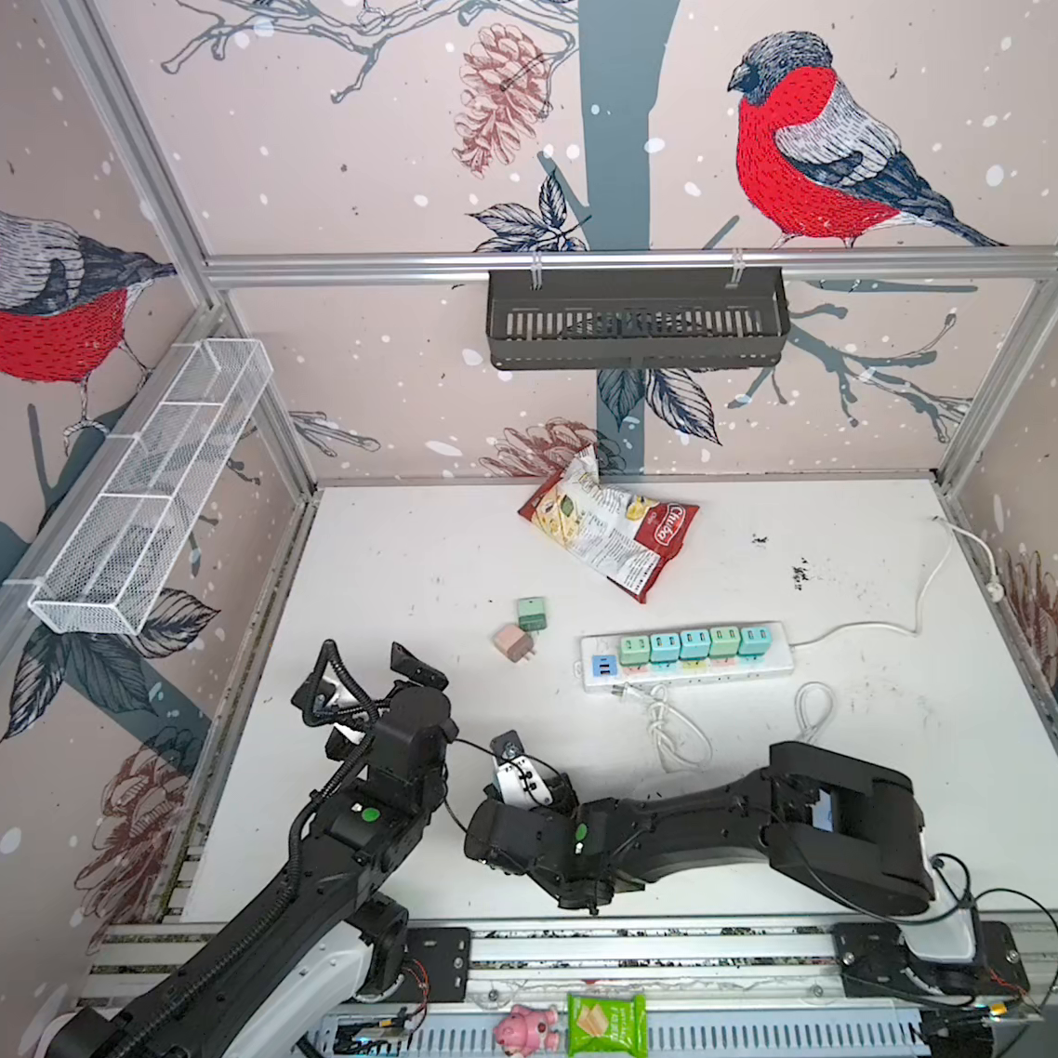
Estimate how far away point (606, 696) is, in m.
0.956
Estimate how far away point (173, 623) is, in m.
0.917
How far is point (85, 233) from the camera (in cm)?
76.0
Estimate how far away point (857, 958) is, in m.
0.744
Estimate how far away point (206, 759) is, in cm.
95.9
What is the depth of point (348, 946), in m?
0.617
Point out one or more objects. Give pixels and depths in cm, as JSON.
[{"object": "green snack packet", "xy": [595, 1022], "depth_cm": 70.0}, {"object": "white wire mesh shelf", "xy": [109, 563], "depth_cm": 72.5}, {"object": "black hanging wire basket", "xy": [645, 318], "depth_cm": 107.6}, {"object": "pink toy pig", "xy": [523, 1033], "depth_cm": 68.8}]
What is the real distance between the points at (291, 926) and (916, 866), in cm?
46.4
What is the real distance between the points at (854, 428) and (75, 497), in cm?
113.6
